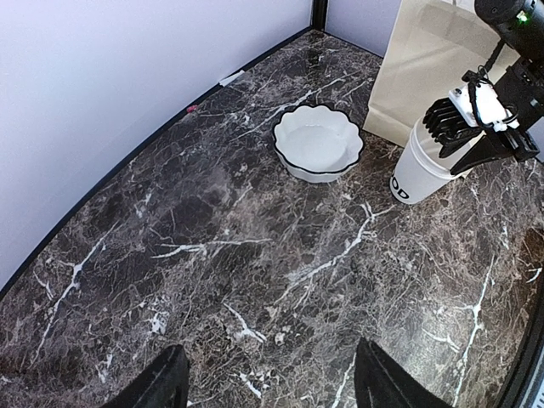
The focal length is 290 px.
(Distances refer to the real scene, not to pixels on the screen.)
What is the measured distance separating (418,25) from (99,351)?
23.34 inches

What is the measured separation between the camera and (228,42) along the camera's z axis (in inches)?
20.64

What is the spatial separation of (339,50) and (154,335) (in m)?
0.679

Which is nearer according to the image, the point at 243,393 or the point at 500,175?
the point at 243,393

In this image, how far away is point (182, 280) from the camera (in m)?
0.372

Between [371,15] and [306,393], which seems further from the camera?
[371,15]

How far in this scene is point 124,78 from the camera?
15.66 inches

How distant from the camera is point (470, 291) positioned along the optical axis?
0.343m

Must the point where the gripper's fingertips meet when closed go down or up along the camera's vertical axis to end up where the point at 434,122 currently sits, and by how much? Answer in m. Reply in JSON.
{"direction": "up", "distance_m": 0.120}

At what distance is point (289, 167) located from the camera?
0.417m

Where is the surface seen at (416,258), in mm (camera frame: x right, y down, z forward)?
(215, 76, 373)

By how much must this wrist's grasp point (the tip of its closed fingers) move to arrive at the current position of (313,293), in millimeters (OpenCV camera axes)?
(59, 59, 267)

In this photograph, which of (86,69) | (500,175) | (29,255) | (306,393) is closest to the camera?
(306,393)

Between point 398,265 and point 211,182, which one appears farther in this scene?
point 211,182

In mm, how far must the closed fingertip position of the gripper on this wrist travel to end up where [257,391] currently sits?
271

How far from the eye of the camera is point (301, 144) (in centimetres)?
45.9

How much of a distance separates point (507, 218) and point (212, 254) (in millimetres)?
506

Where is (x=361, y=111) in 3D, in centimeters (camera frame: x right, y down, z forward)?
(18.1, -17.4, 50.7)

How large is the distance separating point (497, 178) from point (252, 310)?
19.74 inches

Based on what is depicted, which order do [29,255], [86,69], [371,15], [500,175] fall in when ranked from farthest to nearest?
[371,15]
[500,175]
[29,255]
[86,69]

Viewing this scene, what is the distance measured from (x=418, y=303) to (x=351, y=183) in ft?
0.674

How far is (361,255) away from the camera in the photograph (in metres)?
0.381

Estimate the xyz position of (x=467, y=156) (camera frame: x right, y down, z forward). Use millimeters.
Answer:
(212, -51, 252)

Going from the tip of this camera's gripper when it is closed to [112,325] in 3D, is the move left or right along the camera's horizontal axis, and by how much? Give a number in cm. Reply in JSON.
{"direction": "left", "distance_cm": 21.2}

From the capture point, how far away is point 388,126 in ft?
1.455

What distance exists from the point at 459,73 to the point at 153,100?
486mm

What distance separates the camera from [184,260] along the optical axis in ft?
1.263
